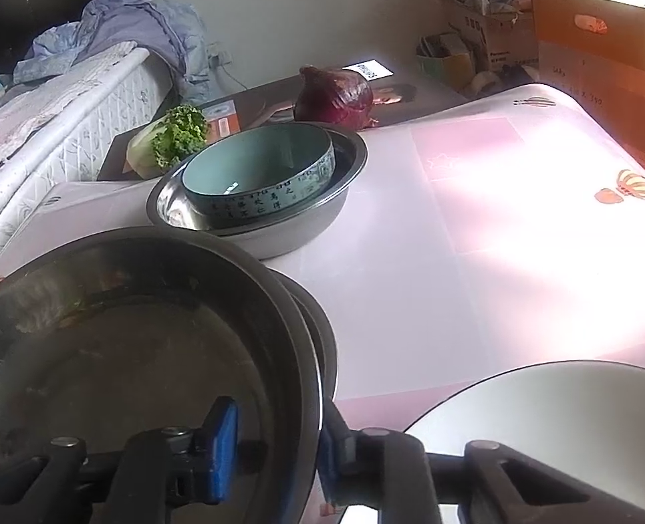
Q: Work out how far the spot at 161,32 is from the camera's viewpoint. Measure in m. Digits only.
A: 1.31
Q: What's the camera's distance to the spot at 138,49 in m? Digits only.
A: 1.23
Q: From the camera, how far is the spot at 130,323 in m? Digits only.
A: 0.19
